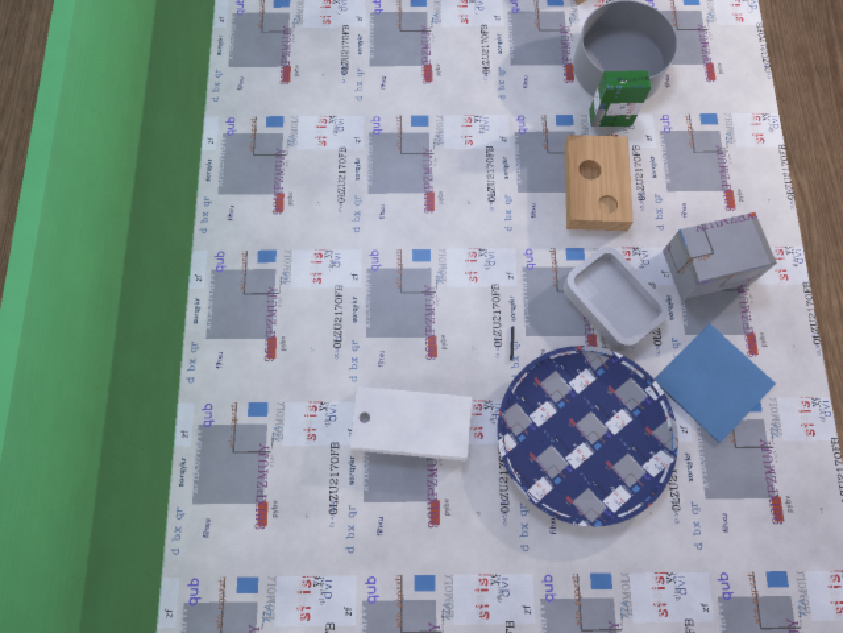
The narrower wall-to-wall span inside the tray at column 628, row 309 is 5 cm.
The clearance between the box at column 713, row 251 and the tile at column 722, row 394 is 3 cm.
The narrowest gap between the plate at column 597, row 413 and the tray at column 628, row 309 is 1 cm.
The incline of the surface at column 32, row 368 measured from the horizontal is 90 deg.
